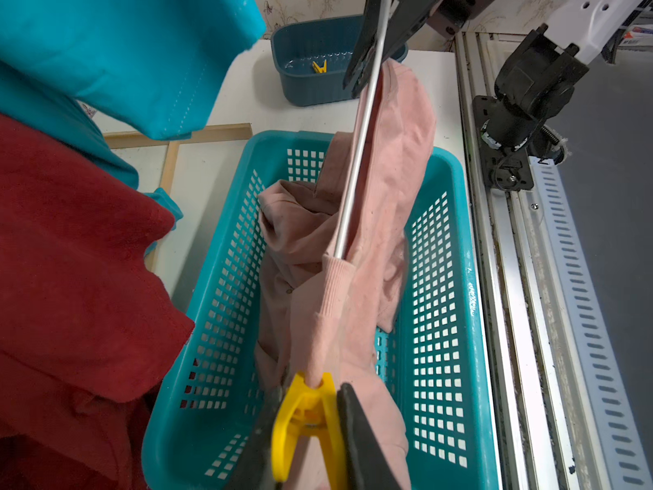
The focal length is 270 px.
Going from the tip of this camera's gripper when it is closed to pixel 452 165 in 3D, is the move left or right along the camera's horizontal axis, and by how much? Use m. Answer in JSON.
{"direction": "right", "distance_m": 0.151}

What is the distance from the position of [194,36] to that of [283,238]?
20.9 cm

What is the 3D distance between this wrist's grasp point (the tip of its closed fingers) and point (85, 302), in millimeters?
126

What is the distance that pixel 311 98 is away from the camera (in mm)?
509

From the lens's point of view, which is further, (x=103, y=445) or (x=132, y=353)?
(x=103, y=445)

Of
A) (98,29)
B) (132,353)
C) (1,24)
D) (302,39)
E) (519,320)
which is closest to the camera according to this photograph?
(1,24)

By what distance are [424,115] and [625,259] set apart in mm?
392

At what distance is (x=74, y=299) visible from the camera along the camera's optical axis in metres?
0.129

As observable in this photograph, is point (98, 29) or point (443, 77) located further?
point (443, 77)

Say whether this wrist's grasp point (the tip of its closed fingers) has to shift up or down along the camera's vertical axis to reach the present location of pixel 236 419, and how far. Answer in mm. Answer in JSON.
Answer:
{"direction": "down", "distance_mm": 130}

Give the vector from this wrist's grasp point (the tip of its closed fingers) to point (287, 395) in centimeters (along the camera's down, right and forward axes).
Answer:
(-0.7, -0.7, -1.3)

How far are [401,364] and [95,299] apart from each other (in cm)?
30.2

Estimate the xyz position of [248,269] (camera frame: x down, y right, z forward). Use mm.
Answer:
(28, -98, 337)

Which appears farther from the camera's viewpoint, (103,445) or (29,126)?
(103,445)

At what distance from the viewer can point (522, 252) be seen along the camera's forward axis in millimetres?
401

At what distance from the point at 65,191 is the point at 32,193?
0.043 feet

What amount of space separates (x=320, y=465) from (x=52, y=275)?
0.141 meters

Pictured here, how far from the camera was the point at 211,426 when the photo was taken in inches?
10.45

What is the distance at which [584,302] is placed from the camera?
372 millimetres

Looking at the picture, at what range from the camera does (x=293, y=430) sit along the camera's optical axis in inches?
2.95

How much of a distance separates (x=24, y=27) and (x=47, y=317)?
0.353ft

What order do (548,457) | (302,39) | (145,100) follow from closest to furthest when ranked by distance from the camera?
1. (145,100)
2. (548,457)
3. (302,39)

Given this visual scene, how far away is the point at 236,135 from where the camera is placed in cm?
47.9

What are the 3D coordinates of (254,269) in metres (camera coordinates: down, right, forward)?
(0.029, -0.095, 0.352)

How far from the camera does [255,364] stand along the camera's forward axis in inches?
12.29

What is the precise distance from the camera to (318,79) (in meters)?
0.474

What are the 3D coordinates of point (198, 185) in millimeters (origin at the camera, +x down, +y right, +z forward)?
(-93, -214, 443)
